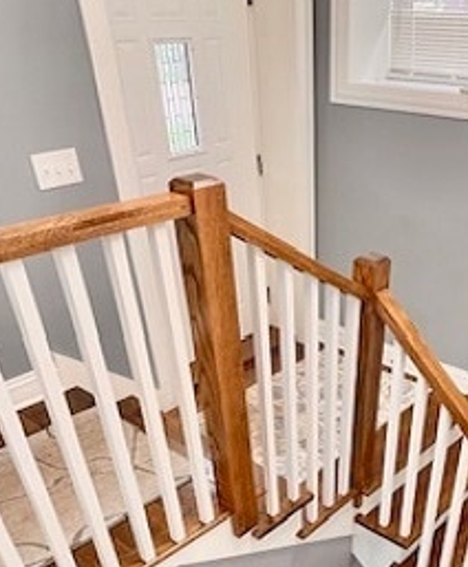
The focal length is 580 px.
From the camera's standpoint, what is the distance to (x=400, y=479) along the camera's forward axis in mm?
2306

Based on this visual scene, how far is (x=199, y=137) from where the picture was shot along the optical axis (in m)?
2.94

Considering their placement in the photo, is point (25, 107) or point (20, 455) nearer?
point (20, 455)

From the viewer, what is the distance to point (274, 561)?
6.53 feet

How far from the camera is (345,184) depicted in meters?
3.01

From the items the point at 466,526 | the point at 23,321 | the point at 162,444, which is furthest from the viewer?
the point at 466,526

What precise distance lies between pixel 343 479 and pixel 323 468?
0.46 feet

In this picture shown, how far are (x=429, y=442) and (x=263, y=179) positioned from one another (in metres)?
1.58

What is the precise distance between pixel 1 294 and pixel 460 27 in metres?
2.09

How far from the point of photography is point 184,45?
9.29 feet

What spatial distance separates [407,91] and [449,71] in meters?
0.20

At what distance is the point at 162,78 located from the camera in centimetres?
279

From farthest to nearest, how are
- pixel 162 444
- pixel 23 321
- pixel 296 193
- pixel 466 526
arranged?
pixel 296 193
pixel 466 526
pixel 162 444
pixel 23 321

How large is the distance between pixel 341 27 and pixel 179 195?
1.78 metres

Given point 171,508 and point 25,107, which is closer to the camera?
point 171,508

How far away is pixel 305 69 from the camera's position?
2.94 metres

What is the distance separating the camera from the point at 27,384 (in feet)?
7.97

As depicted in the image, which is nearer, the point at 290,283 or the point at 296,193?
the point at 290,283

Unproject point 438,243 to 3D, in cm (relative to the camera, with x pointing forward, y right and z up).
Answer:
(269, 95, 17)

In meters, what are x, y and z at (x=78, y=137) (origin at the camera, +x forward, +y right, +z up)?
(2.45, -0.52, 0.47)

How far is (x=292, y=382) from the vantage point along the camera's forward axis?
5.56 feet

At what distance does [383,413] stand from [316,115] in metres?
1.46

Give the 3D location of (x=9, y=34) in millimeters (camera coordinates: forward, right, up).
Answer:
(2277, -669, 735)
